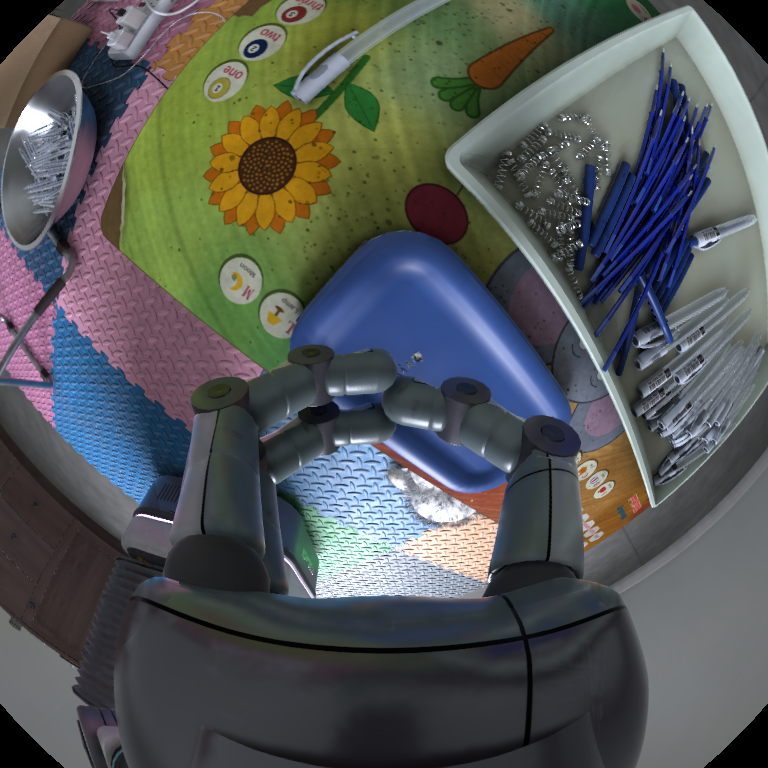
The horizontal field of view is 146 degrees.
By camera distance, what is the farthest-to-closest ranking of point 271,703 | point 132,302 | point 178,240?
point 132,302 > point 178,240 > point 271,703

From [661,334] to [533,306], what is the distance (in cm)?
10.2

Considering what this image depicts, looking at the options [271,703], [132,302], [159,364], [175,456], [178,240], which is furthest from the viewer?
[175,456]

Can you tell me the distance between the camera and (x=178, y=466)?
2.139 ft

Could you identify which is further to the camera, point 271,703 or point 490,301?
point 490,301

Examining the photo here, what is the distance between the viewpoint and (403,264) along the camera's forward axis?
12.2 centimetres

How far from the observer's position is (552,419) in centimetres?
8.6

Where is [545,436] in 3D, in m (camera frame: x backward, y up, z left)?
(-0.079, -0.015, -0.047)

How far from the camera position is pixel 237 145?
3.97 inches

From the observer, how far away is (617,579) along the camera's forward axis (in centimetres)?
135.9

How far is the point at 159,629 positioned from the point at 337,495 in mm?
712

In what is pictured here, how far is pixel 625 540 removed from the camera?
984mm

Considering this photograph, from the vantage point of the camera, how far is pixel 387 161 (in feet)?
0.360

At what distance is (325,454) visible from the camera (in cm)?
11.1

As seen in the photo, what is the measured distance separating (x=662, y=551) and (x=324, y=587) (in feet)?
7.469

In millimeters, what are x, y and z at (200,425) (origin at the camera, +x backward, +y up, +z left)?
(-64, -10, 45)

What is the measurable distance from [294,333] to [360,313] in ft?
0.107

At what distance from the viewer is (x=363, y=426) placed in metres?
0.109

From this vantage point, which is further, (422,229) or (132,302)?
(132,302)

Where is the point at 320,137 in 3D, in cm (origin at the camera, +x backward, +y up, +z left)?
(-10.3, 11.2, 2.9)

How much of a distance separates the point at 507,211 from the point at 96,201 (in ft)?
2.335

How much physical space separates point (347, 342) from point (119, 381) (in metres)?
0.718

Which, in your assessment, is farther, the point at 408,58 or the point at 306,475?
the point at 306,475
